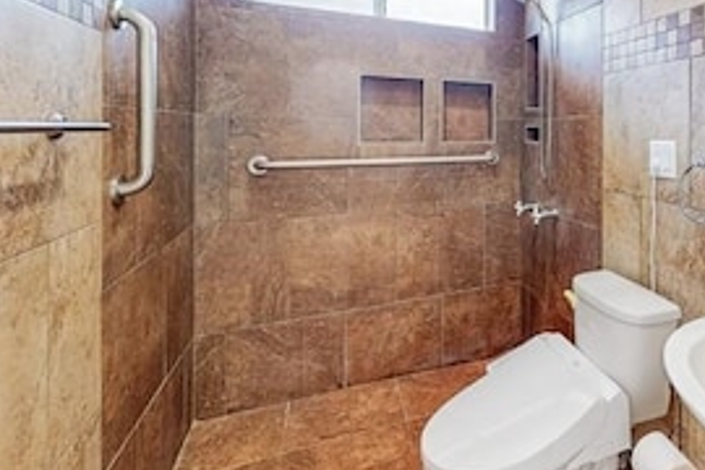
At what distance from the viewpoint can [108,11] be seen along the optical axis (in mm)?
1430

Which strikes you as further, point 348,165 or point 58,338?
point 348,165

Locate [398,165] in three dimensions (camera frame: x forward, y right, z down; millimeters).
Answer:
(2369, 252, -334)

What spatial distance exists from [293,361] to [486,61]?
1589 millimetres

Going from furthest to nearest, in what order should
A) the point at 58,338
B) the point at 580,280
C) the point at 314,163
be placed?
the point at 314,163
the point at 580,280
the point at 58,338

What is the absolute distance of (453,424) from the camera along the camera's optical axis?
146 cm

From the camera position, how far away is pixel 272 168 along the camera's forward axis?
2.29 metres

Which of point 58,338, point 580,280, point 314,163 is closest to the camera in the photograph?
point 58,338

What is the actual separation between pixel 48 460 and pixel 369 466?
0.95 meters

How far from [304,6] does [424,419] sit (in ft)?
5.80

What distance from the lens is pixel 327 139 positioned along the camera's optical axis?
232 cm

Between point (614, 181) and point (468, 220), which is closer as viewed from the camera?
point (614, 181)

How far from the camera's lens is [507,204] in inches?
96.4

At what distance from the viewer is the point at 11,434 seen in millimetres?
1207

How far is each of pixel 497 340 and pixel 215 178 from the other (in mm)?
1473

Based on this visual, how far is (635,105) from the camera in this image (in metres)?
1.46

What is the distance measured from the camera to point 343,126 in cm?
231

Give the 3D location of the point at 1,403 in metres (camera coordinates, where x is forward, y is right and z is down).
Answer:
(1.17, -0.53, 0.25)

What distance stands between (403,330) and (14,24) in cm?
184

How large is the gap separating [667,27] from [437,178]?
130 cm

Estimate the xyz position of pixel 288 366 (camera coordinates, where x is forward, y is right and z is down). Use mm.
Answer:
(2467, -179, 510)

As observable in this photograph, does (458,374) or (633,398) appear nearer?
(633,398)

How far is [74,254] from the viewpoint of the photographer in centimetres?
138
